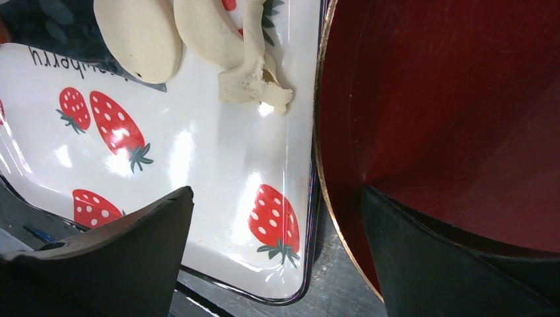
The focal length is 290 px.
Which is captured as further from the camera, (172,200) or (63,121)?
(63,121)

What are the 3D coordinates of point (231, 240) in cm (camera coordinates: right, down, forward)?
(-3.6, 6.1, 21.8)

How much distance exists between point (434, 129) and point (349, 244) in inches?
2.71

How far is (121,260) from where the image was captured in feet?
0.268

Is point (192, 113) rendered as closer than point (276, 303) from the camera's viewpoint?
Yes

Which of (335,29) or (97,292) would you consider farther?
(335,29)

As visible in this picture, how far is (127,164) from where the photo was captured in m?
0.226

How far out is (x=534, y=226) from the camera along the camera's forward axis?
0.418ft

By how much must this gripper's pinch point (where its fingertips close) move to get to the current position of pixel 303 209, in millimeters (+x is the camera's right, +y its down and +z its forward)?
(15, 11, 13)

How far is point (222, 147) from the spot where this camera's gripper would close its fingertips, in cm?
5.0

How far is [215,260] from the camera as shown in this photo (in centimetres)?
23.3

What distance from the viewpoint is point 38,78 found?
22.1 centimetres

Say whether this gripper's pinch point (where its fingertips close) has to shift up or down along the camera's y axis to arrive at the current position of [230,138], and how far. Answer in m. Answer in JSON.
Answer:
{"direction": "up", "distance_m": 0.030}

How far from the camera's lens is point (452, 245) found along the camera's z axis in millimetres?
72

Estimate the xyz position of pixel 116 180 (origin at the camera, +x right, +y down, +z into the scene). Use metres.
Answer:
(-0.139, 0.018, 0.243)

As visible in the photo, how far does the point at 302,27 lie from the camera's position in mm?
123

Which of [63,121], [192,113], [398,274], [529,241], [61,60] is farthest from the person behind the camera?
[63,121]

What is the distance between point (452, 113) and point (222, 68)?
0.367ft

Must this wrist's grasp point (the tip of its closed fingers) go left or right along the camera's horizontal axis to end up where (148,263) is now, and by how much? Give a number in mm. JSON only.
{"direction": "left", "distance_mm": 44}

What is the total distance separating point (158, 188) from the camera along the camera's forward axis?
0.225 m

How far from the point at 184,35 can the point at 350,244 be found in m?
0.138

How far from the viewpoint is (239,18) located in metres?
0.134

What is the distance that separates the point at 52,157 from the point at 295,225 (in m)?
0.247

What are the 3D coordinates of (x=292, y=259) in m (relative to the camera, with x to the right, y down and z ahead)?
(0.009, 0.067, 0.190)

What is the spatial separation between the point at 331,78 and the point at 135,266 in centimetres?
9.8

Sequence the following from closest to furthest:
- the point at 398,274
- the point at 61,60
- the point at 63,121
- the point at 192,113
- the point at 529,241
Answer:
the point at 398,274 → the point at 529,241 → the point at 192,113 → the point at 61,60 → the point at 63,121
